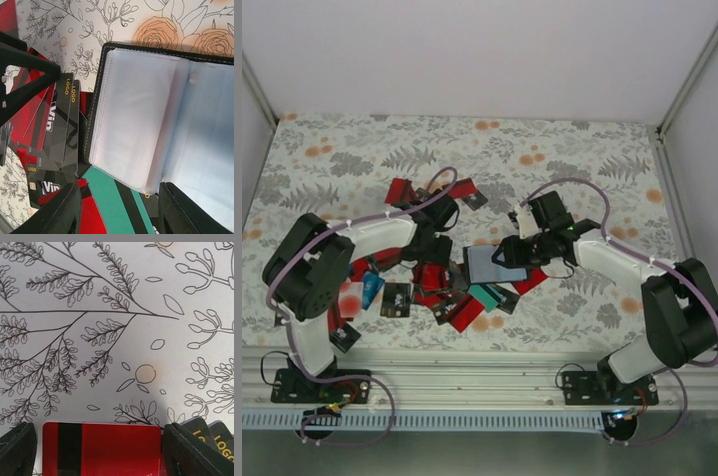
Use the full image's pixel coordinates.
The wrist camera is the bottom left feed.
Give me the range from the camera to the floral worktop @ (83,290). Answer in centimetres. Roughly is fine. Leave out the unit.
8
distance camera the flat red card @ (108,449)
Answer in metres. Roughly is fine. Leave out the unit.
0.10
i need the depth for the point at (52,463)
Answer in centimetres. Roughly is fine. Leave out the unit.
10
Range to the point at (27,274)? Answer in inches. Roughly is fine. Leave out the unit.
3
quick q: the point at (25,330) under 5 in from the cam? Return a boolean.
True
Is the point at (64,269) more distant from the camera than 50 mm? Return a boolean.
True
